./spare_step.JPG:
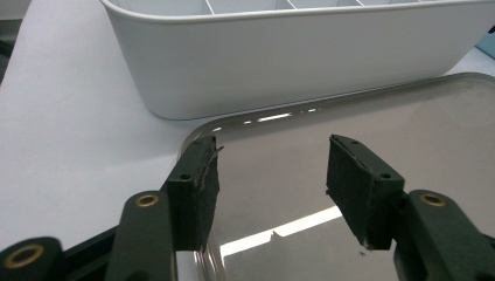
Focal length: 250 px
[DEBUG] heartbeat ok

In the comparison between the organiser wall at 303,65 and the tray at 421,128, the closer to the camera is the organiser wall.
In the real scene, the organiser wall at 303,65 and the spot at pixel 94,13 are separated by 9.3 inches, point to point.
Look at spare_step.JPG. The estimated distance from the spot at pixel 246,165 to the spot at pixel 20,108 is 6.5 inches.
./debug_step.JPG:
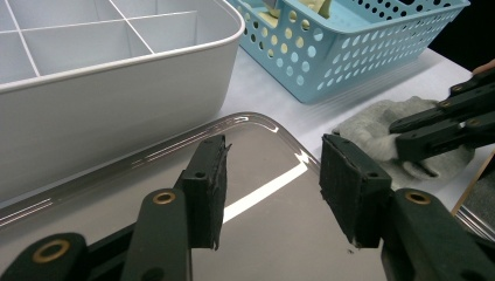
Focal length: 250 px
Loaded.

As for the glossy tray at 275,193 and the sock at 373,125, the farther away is the sock.
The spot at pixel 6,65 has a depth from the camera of 6.1 inches.
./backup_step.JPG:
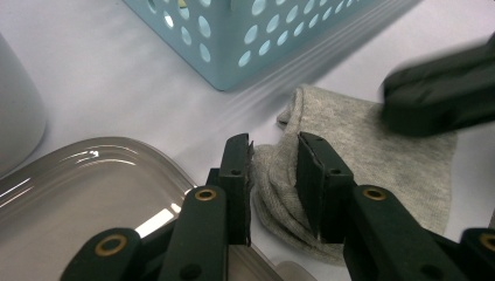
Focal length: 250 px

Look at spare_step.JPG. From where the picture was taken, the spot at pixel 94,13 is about 10.4 inches away.
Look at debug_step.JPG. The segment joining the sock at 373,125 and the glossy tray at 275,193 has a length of 4.8 inches.
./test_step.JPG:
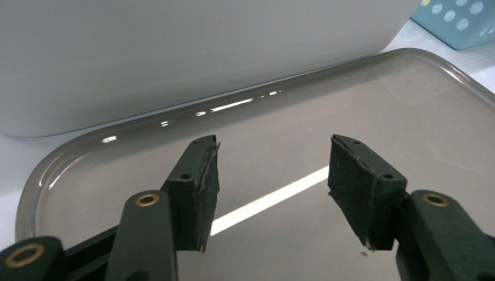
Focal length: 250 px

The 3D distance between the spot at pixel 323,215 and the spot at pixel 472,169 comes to 4.4 inches.
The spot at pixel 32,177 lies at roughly 4.6 inches from the camera.
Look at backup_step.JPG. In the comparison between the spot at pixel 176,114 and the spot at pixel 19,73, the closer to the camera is the spot at pixel 19,73.
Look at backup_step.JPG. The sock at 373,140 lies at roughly 4.2 inches from the camera.
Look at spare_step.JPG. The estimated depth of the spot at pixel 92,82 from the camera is 7.8 inches.
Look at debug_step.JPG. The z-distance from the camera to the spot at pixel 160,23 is 7.8 inches.
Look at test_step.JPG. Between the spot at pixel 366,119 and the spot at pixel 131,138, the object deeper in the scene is the spot at pixel 366,119.
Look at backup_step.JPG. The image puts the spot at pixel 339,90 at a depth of 6.4 inches.
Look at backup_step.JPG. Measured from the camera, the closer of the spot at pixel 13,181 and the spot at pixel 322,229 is the spot at pixel 322,229.
